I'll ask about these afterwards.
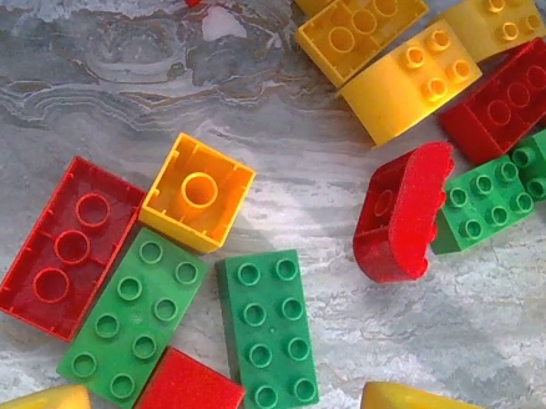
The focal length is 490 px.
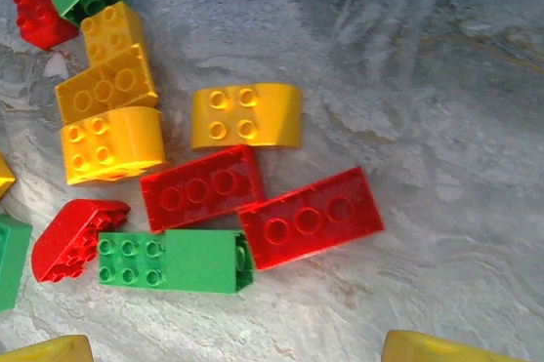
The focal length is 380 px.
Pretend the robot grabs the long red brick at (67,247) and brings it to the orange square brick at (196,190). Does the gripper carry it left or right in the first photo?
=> right
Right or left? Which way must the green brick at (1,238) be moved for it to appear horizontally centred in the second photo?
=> right
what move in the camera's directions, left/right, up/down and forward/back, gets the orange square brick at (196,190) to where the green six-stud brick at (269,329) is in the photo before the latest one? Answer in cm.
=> right: 2.9 centimetres, then down: 5.5 centimetres, then forward: 1.5 centimetres
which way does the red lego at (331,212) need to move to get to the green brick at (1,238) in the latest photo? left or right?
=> left
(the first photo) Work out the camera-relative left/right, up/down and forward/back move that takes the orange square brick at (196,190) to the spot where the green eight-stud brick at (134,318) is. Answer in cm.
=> left: 2.4 centimetres, then down: 4.9 centimetres, then forward: 0.5 centimetres
